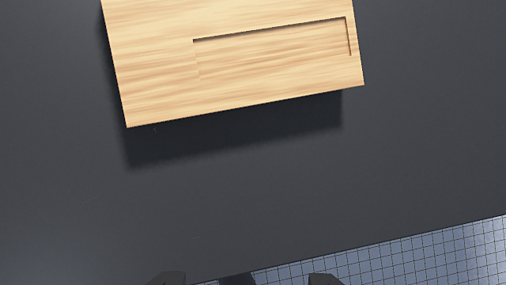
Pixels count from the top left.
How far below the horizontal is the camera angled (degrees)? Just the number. 78
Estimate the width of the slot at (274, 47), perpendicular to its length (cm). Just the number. 2.9
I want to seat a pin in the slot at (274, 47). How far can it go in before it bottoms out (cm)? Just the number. 0.3
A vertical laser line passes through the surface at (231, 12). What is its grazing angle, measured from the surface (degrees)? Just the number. 90
